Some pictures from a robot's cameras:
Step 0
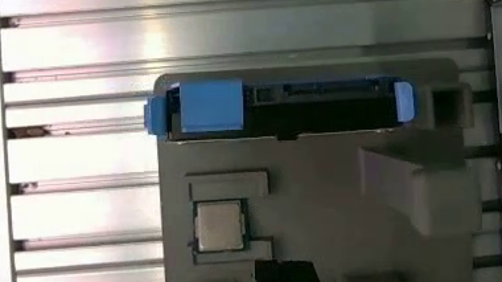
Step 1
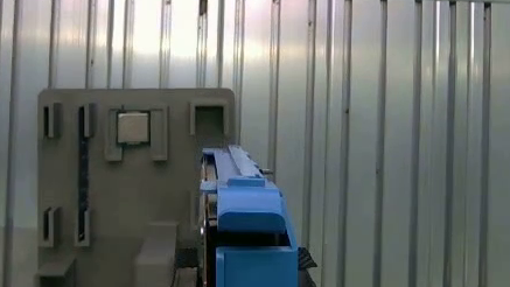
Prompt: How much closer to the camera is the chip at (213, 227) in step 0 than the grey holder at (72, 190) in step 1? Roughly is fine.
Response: 129 millimeters

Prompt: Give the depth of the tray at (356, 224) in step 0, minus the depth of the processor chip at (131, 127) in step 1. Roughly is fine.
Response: -113 millimeters

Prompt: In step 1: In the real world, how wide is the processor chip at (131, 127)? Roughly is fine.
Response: ~32 millimeters

